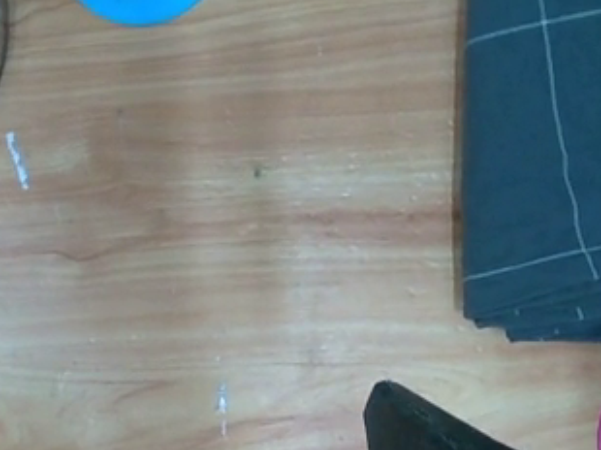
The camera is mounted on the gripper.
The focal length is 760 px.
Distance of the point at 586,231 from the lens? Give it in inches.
13.2 inches
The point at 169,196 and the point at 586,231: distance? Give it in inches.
6.9 inches
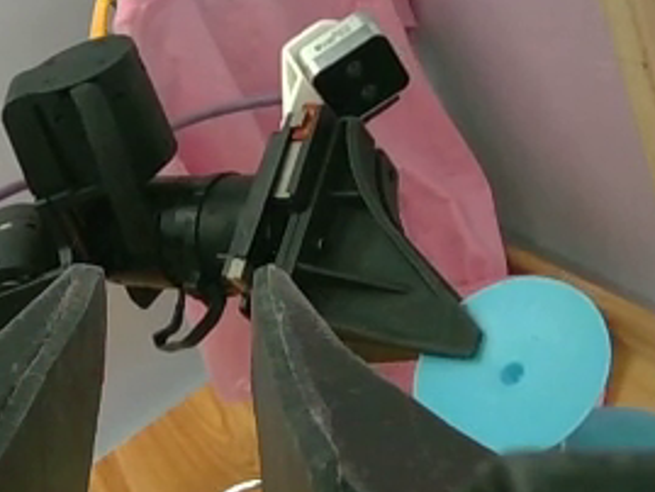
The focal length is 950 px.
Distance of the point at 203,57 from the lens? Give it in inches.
25.9 inches
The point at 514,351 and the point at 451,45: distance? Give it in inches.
22.3 inches
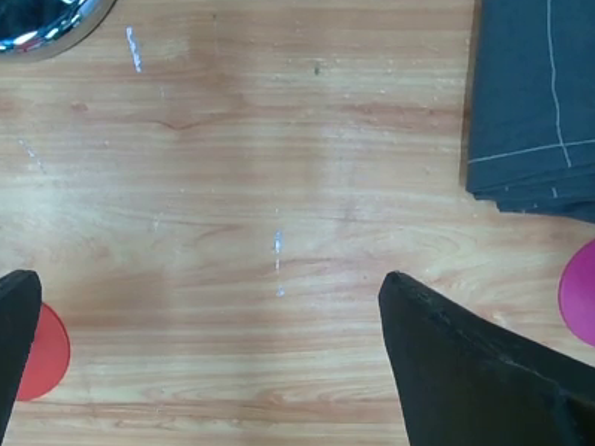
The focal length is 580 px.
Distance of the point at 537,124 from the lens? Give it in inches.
13.0 inches
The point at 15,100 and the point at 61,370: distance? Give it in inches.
6.9 inches
